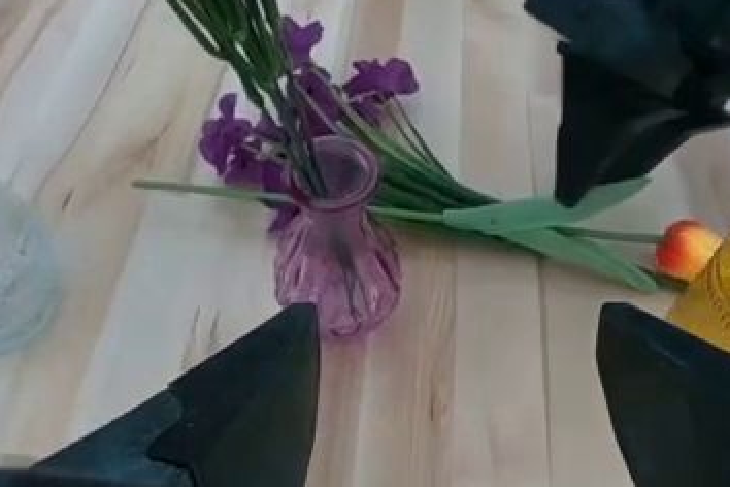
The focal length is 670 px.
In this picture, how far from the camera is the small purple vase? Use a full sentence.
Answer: The photo places the small purple vase at a depth of 0.287 m.
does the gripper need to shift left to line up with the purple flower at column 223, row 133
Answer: Yes.
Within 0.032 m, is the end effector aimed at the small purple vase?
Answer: No.
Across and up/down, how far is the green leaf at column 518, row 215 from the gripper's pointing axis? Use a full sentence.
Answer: The alignment correction needed for the green leaf at column 518, row 215 in the gripper's frame is 0.051 m right and 0.060 m down.
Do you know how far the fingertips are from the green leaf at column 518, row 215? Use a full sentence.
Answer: The separation between the fingertips and the green leaf at column 518, row 215 measures 0.244 m.
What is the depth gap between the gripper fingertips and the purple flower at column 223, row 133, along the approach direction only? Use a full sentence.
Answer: The approach-axis offset between the TCP and the purple flower at column 223, row 133 is 0.264 m.
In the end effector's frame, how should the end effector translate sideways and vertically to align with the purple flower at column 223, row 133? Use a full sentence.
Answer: In the end effector's frame, pointing the fingers straight at the purple flower at column 223, row 133 calls for a shift of 0.107 m left and 0.024 m down.
